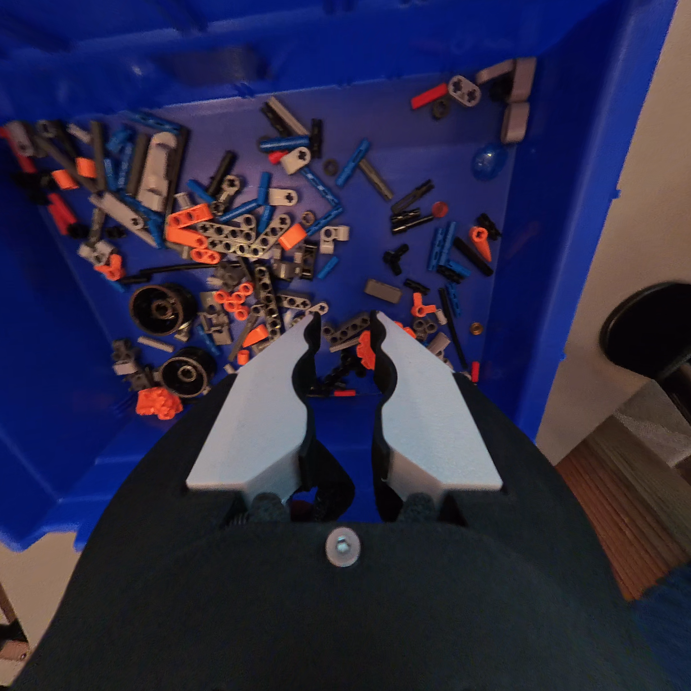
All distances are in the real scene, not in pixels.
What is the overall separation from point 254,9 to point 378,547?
142 mm

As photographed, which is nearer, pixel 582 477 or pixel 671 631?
pixel 671 631

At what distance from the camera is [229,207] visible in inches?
6.40

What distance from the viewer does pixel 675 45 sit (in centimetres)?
12.8

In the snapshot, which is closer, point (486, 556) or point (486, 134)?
point (486, 556)

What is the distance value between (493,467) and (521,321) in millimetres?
115

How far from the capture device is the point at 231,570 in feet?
0.152

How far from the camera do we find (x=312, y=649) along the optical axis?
39 mm

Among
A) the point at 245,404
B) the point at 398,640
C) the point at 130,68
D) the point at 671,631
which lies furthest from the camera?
the point at 671,631

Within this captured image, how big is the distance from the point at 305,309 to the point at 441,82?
130 mm

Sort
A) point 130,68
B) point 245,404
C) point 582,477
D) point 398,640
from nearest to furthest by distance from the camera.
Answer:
point 398,640 < point 245,404 < point 130,68 < point 582,477

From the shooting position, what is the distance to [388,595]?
0.143 feet

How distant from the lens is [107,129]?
0.481 ft

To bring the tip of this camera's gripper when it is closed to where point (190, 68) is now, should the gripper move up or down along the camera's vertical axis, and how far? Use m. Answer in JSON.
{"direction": "up", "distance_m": 0.092}

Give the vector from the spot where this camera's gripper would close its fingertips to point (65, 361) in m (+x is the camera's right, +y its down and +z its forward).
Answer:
(-0.170, 0.025, 0.025)

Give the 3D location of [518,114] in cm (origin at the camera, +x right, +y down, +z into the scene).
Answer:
(7.9, -10.5, 13.2)

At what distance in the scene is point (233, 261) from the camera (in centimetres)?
17.6

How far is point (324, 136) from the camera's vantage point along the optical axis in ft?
0.476

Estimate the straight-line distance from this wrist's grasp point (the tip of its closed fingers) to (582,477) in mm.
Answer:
392

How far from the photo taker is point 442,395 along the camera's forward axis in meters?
0.085

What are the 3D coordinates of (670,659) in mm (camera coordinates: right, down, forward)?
(241, 233, 215)

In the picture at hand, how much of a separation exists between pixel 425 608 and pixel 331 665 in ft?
0.048

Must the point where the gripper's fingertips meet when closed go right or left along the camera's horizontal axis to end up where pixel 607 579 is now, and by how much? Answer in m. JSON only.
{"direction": "right", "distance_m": 0.044}

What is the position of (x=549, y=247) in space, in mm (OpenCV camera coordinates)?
(91, -44, 130)

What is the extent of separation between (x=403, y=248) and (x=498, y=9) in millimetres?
91

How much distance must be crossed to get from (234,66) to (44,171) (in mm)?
123

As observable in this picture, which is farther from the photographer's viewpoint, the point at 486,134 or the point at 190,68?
the point at 486,134
